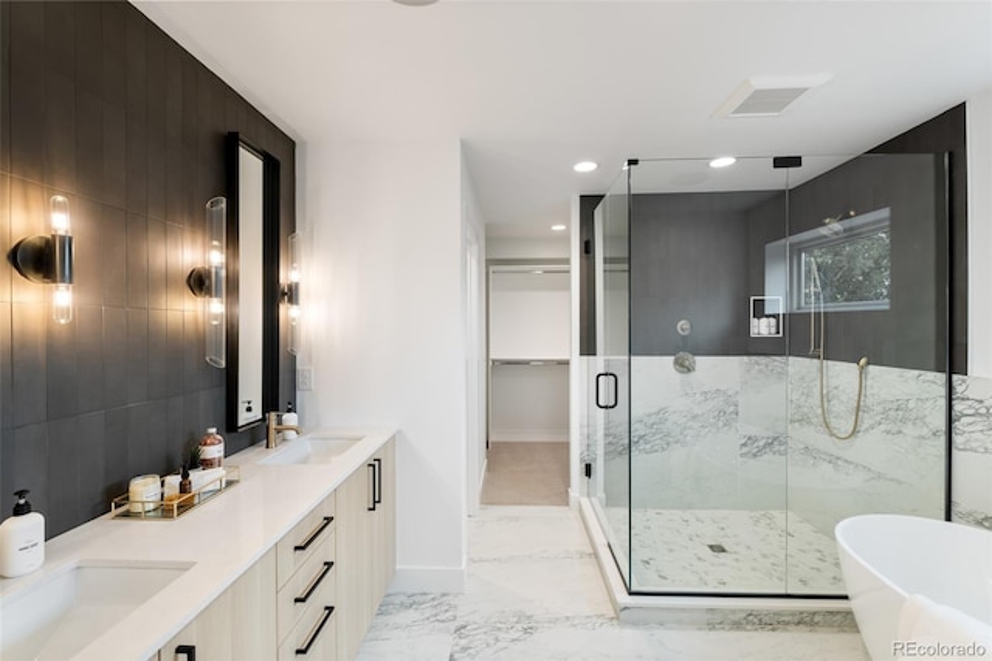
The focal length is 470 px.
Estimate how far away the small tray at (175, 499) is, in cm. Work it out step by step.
Edge pixels: (116, 518), (238, 467)
Physical size ≈ 39.8 cm
Size in pixels = √((238 - 116)² + (518 - 467)²) = 132 px
Distance from the camera = focal length · physical size / size in pixels = 470 · 39.8 / 132 = 141.7 cm
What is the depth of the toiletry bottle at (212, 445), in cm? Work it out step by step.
Edge pixels: (210, 427), (210, 468)
Physical size ≈ 15.3 cm
Size in pixels = 468 - 427 = 41 px
Distance from the camera = focal length · physical size / size in pixels = 470 · 15.3 / 41 = 175.4 cm
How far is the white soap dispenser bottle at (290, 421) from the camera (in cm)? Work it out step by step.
Edge pixels: (289, 402), (289, 440)
Physical size ≈ 19.2 cm
Size in pixels = 440 - 402 = 38 px
Distance from the camera = focal length · physical size / size in pixels = 470 · 19.2 / 38 = 237.5 cm
